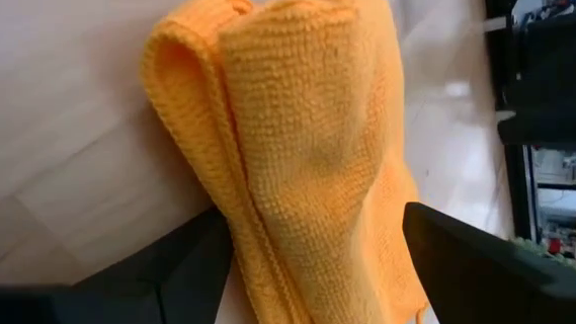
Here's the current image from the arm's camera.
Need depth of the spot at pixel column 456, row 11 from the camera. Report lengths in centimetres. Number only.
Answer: 25.2
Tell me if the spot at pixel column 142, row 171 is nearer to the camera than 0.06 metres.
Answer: no
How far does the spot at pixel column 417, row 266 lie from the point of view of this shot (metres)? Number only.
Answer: 0.087
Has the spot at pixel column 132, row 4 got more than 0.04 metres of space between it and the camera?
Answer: yes
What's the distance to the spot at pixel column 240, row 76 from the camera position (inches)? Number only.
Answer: 2.8
